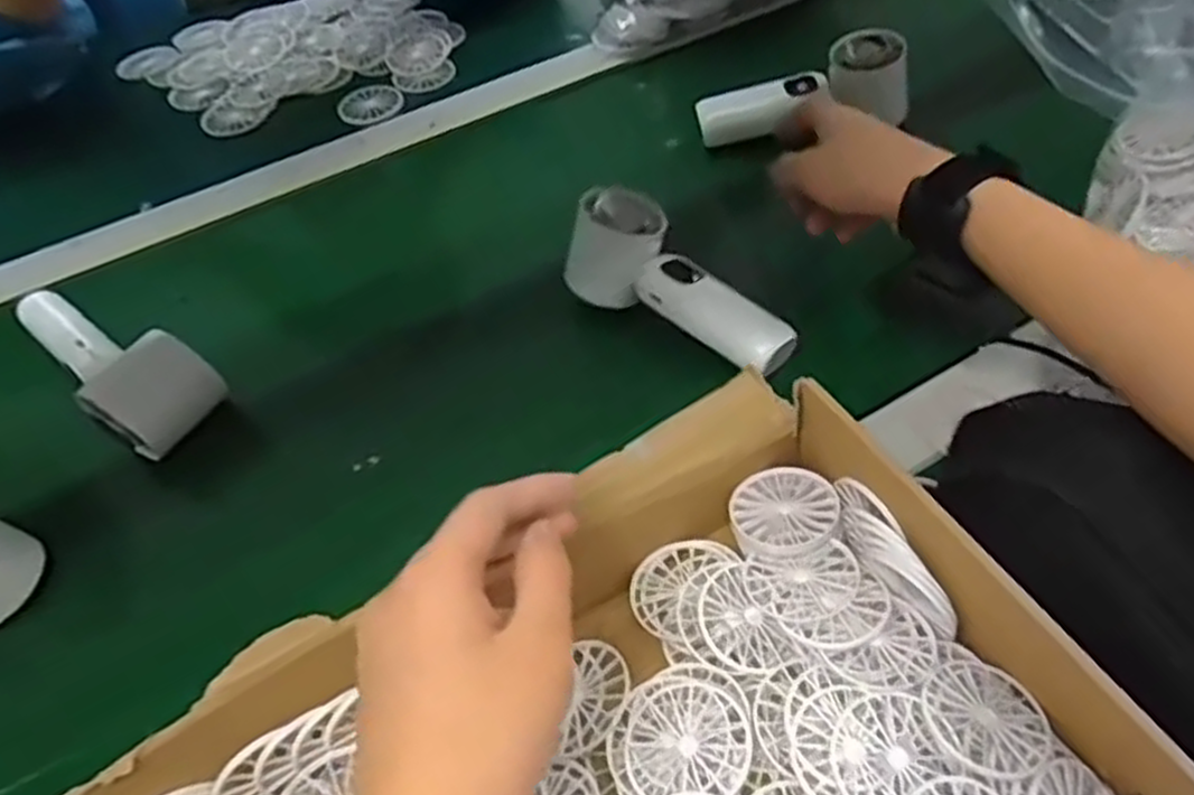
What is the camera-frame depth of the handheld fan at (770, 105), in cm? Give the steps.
Opposite edges: (695, 104), (907, 77)
Physical size parallel to the image plane ≈ 15.7 cm
Apparent size = √((907 − 695)² + (104 − 77)²) = 214 px
Focal length ≈ 840 px
Distance = focal length × physical size ÷ apparent size = 840 × 15.7 ÷ 214 = 61.6 cm
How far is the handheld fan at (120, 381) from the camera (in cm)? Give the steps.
Opposite edges: (30, 293), (195, 428)
Physical size parallel to the image plane ≈ 12.5 cm
Apparent size = √((195 − 30)² + (428 − 293)²) = 213 px
Distance = focal length × physical size ÷ apparent size = 840 × 12.5 ÷ 213 = 49.3 cm
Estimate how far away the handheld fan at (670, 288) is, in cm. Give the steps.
Opposite edges: (570, 240), (797, 339)
Physical size parallel to the image plane ≈ 14.8 cm
Apparent size = √((797 − 570)² + (339 − 240)²) = 248 px
Distance = focal length × physical size ÷ apparent size = 840 × 14.8 ÷ 248 = 50.1 cm
